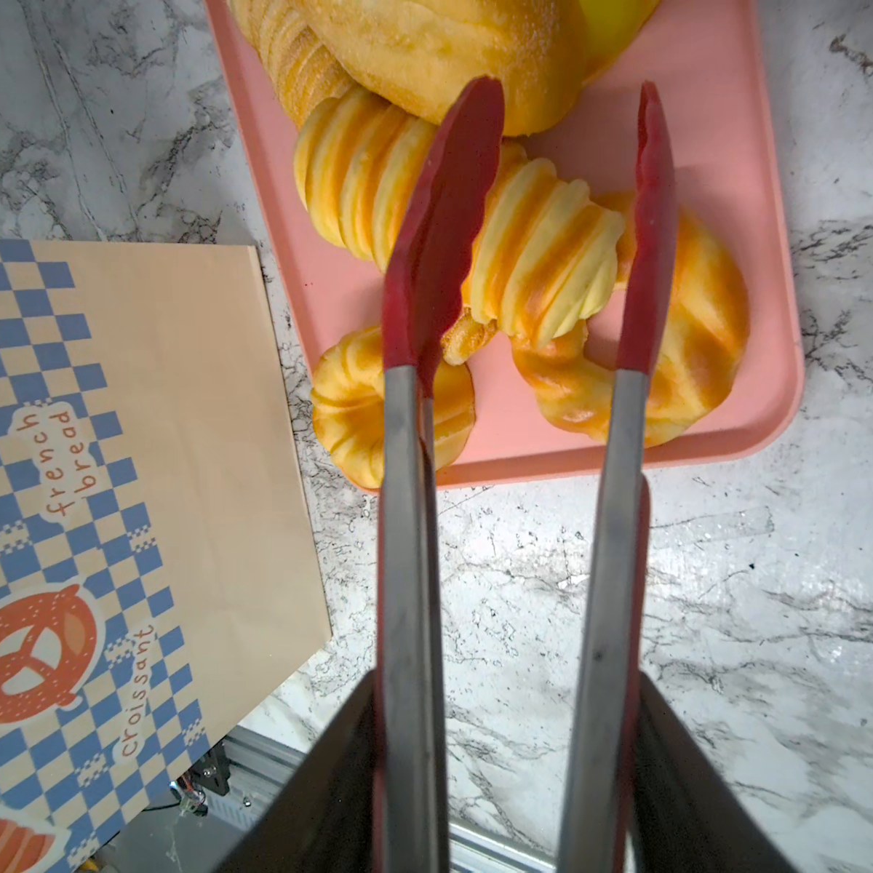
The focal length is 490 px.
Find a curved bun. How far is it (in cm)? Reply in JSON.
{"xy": [414, 46], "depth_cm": 17.0}
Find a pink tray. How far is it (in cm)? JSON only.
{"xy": [695, 49], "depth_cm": 19.6}
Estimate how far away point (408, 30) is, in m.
0.168
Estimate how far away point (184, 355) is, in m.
0.288
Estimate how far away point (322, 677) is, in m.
0.405
